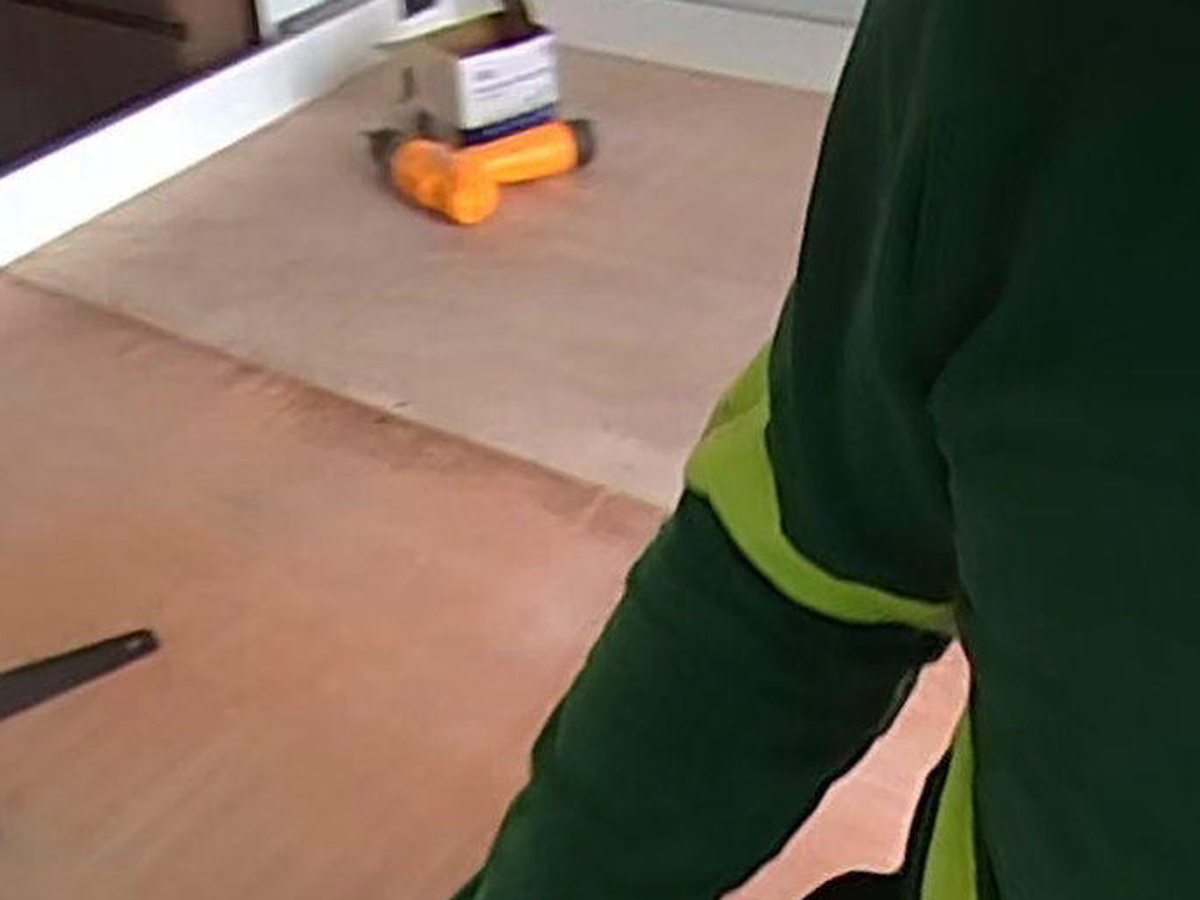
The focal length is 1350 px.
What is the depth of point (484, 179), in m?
1.31
